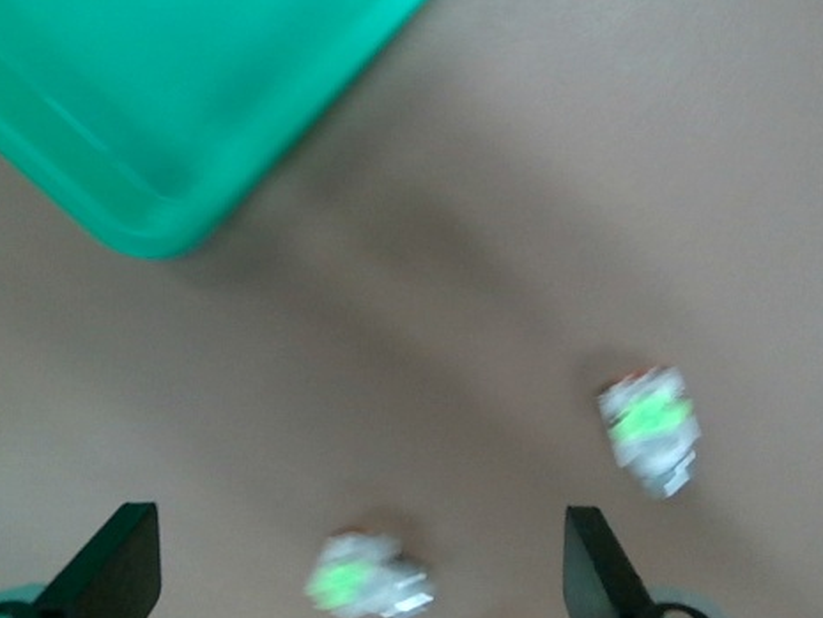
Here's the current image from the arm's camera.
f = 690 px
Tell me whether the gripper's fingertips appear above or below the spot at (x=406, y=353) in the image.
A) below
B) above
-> A)
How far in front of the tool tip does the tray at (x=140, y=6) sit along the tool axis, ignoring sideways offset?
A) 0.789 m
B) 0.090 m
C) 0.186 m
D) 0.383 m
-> C)
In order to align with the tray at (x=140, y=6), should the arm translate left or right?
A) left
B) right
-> A)
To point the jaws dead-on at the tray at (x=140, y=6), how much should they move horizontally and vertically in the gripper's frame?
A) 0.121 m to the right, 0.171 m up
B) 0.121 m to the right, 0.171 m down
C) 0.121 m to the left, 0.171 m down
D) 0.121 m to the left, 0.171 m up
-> D)
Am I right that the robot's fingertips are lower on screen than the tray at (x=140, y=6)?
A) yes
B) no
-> A)
